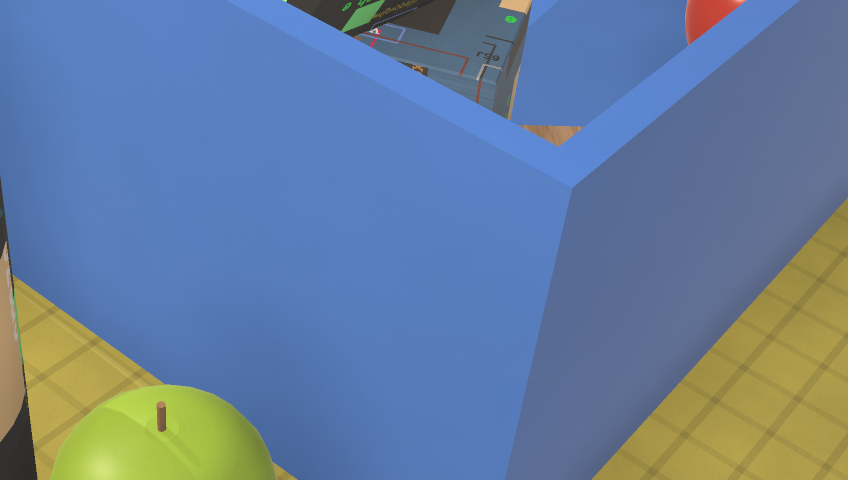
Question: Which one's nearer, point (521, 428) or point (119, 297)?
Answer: That would be point (521, 428).

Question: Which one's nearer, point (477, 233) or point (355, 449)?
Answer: That would be point (477, 233).

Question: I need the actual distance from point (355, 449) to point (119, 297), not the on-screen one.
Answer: It comes to 107 millimeters.

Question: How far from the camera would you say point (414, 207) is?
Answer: Roughly 351 millimeters from the viewpoint.

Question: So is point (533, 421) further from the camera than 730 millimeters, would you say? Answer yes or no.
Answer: No

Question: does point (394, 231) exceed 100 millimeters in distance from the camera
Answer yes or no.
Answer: Yes

